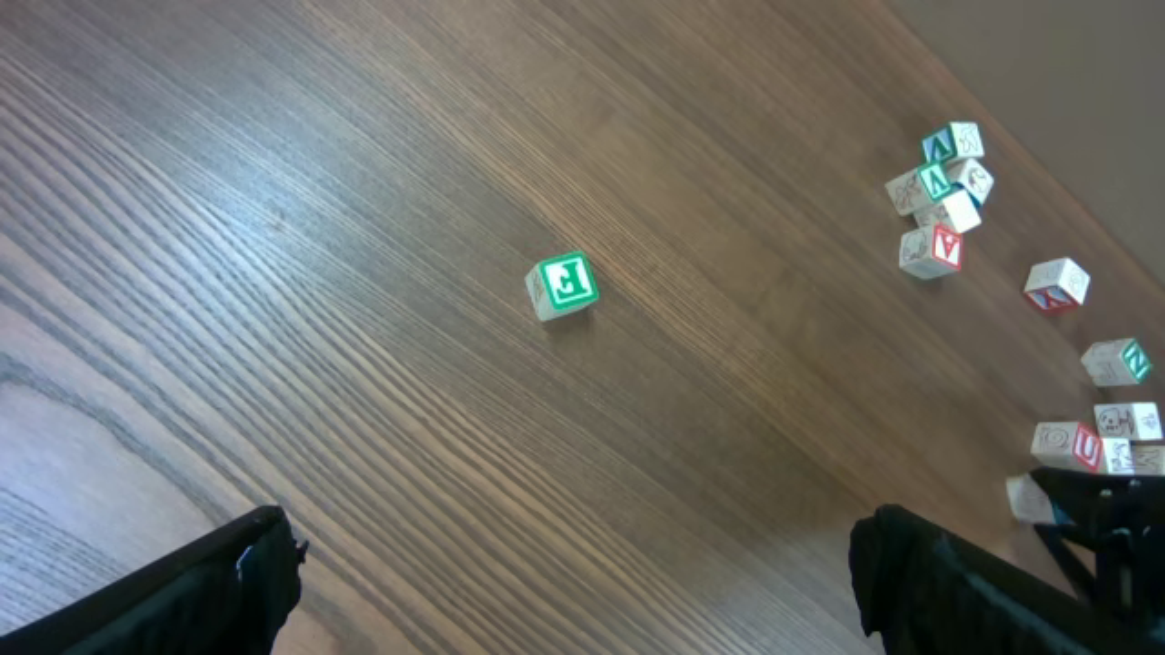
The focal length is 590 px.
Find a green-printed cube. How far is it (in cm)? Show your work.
Pixel: (559, 281)
Edge pixels: (552, 259), (570, 311)
Span in pixels = sqrt((570 - 552)^2 + (311 - 259)^2) = 55 px
Actual span: about 3.1 cm
Depth = focal length * actual span / span in pixels = 590 * 3.1 / 55 = 33.3 cm
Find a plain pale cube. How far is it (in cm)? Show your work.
Pixel: (929, 251)
Edge pixels: (931, 228), (931, 277)
Span in pixels = 277 - 228 = 49 px
Actual span: about 3.7 cm
Depth = focal length * actual span / span in pixels = 590 * 3.7 / 49 = 44.6 cm
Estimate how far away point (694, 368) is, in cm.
38.3
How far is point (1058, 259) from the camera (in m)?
0.519
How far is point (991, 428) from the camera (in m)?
0.457
